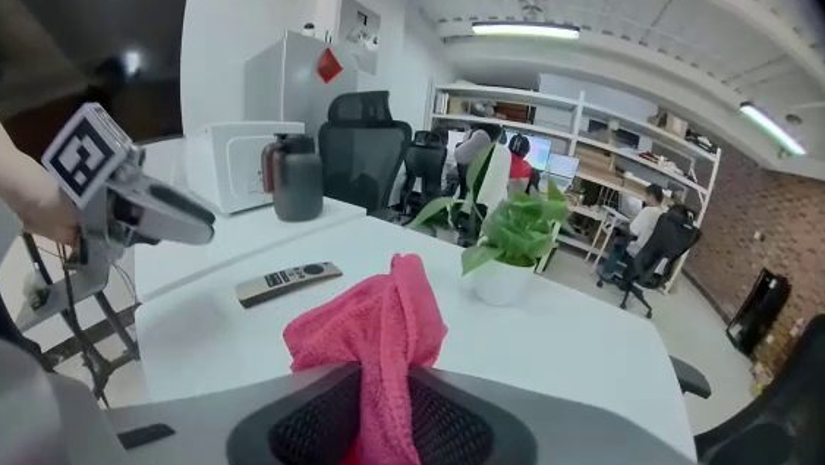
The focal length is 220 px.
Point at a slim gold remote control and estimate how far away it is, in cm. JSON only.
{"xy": [287, 279], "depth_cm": 32.9}
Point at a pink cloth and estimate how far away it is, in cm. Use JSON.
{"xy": [372, 367], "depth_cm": 10.2}
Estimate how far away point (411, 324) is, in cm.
10.9
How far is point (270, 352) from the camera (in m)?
0.231
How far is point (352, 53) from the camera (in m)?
1.019
